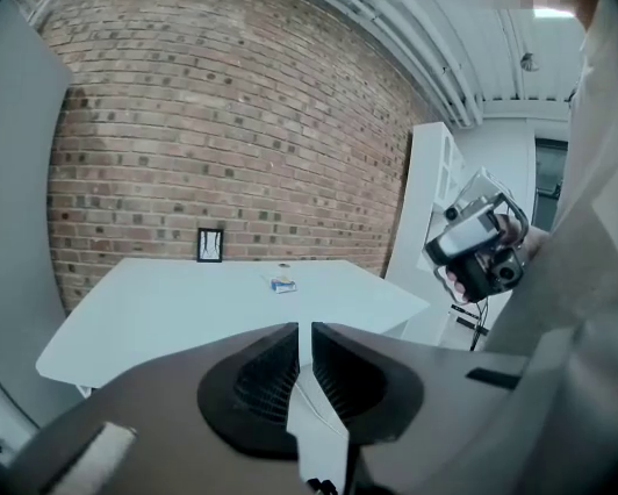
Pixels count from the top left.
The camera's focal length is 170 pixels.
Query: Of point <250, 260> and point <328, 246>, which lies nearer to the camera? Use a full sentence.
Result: Of point <250, 260> and point <328, 246>, the lower depth value goes to point <250, 260>.
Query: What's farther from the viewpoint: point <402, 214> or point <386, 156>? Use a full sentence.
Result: Of the two, point <402, 214> and point <386, 156>, the farther is point <402, 214>.
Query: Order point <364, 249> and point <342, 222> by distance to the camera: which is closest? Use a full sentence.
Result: Between point <342, 222> and point <364, 249>, the nearer to the camera turns out to be point <342, 222>.
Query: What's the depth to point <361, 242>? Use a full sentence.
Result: The depth of point <361, 242> is 1.31 m.
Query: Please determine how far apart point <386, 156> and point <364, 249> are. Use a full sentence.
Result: A string stretched from point <386, 156> to point <364, 249> would measure 0.75 m.
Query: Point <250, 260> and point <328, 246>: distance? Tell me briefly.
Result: Straight-line distance, point <250, 260> to point <328, 246>: 0.50 m.
